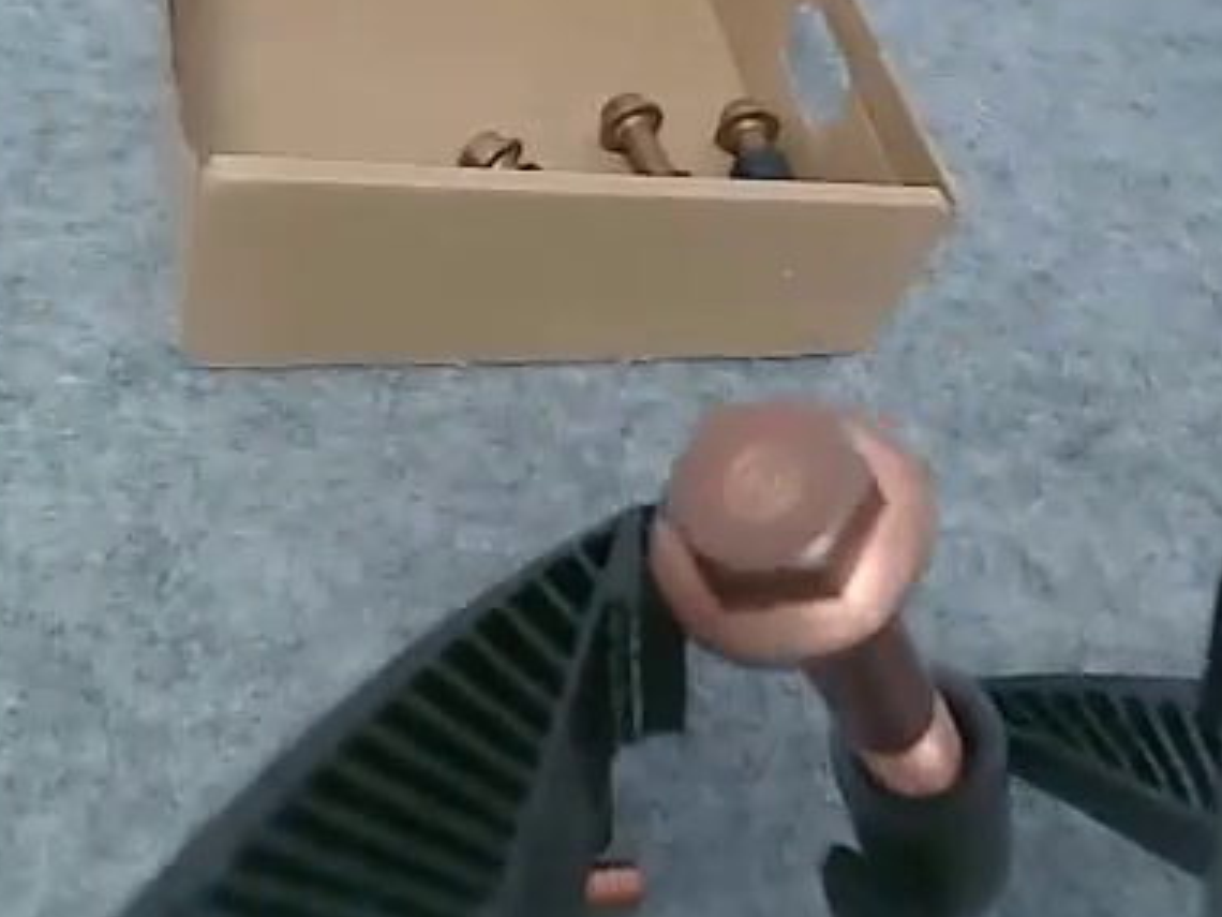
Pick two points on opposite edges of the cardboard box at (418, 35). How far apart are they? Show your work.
Real span ≈ 20.1 cm
Edge pixels: (170, 40), (865, 28)
Span in pixels = sqrt((865 - 170)^2 + (40 - 28)^2) = 695 px
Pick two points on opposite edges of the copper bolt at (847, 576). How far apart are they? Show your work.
Real span ≈ 1.9 cm
Edge pixels: (782, 661), (924, 478)
Span in pixels = sqrt((924 - 782)^2 + (661 - 478)^2) = 232 px
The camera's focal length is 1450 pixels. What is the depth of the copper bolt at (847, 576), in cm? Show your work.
Depth = focal length * real span / span in pixels = 1450 * 1.9 / 232 = 11.9 cm
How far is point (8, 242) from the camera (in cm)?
35.4
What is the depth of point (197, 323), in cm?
33.6
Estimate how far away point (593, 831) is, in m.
0.107
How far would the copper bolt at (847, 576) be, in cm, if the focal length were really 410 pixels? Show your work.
Depth = focal length * real span / span in pixels = 410 * 1.9 / 232 = 3.4 cm
